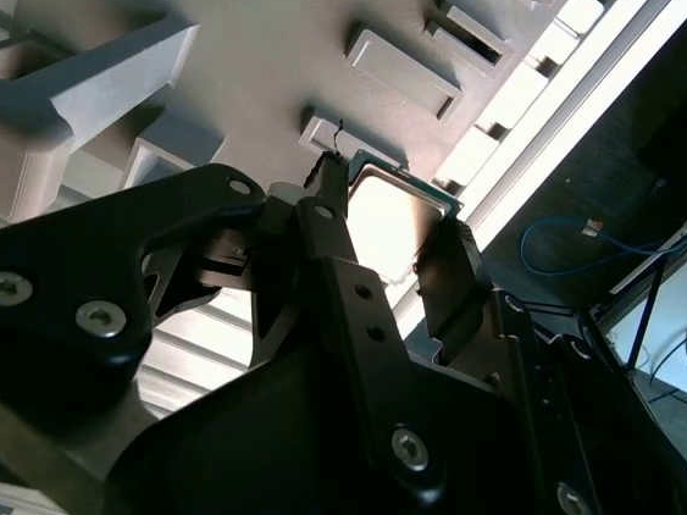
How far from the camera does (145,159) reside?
234 millimetres

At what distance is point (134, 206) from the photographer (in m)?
0.09

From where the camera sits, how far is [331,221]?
0.11 meters

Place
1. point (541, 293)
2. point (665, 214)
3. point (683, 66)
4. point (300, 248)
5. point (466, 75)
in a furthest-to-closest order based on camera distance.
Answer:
1. point (541, 293)
2. point (665, 214)
3. point (683, 66)
4. point (466, 75)
5. point (300, 248)

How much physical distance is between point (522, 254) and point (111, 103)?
1.29m

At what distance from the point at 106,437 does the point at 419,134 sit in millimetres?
221

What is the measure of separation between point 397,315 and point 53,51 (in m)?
0.25

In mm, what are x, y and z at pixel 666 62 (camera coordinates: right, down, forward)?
(713, -429, 1019)

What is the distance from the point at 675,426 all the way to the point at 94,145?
2073 mm

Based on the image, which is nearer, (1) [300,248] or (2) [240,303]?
(1) [300,248]

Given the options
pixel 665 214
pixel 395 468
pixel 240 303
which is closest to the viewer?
pixel 395 468

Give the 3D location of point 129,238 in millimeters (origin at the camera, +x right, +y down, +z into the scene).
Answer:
(-36, -3, 82)

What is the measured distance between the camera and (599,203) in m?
1.22

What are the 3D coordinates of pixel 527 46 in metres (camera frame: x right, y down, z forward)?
(0.089, -0.102, 0.227)

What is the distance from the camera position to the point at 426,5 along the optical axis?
0.717ft

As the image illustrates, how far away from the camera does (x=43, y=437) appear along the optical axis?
0.198 feet

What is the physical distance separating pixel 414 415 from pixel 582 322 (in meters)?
1.32

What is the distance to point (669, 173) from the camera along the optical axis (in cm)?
102.7

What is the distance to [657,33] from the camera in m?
0.23

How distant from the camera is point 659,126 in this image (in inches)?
43.26

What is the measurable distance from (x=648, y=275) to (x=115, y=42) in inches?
49.91

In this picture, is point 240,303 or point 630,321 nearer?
point 240,303

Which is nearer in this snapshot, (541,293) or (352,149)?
(352,149)
